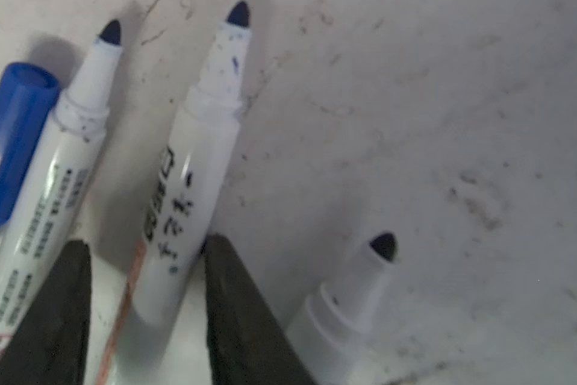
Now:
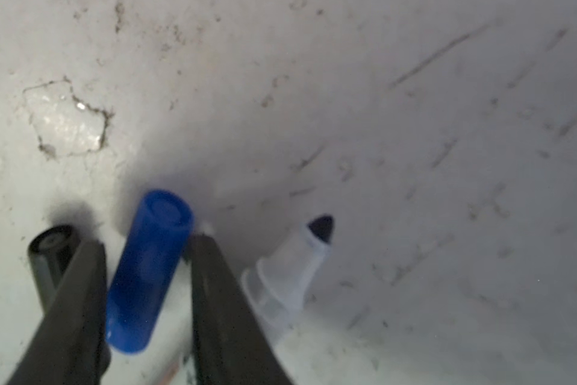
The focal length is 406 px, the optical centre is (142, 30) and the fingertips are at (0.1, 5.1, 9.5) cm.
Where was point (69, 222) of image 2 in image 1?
out of view
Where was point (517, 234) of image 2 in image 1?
[342, 39]
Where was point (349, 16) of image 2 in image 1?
out of view
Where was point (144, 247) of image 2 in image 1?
[7, 115]
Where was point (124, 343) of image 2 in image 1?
out of view
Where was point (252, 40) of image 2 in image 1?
out of view
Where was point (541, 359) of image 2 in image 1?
[381, 159]
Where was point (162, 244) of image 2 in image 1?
[28, 108]
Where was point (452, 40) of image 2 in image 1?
out of view
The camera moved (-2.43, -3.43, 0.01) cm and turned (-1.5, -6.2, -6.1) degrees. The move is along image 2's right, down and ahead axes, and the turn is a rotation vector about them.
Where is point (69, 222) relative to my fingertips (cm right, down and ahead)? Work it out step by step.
Same point in image 1: out of view, so can't triangulate
Estimated depth ≈ 11.0 cm
Right of the camera ≈ -2.0 cm
Down from the camera ≈ 4.8 cm
From the fingertips = (right, down, depth) - fingertips = (-2.0, 4.8, 11.0) - (0.1, 5.1, 9.5) = (-2.1, -0.3, 1.5) cm
Would the fingertips close on that exact spot? maybe
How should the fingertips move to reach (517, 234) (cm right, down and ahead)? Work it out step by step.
Same point in image 1: (342, 39)
Lens distortion: small
Corrected for the turn = (342, 39) rotated by (1.5, 6.2, 6.1) degrees = (398, 54)
Parallax in y = 54 - 234 = -180 px
Pixels from centre = 54 - 30 = 24 px
Depth = (focal length * move down - pixels from centre * move ahead) / parallax = (406 * (-3.43) - 24 * 0.01) / (-180) = (-1392.58 - 0.24) / (-180) = -1392.82 / (-180) = 7.7 cm
Right of the camera ≈ 7.2 cm
Down from the camera ≈ 3.6 cm
From the fingertips = (right, down, depth) - fingertips = (7.2, 3.6, 7.7) - (0.1, 5.1, 9.5) = (7.1, -1.5, -1.8) cm
Would the fingertips close on that exact spot? no
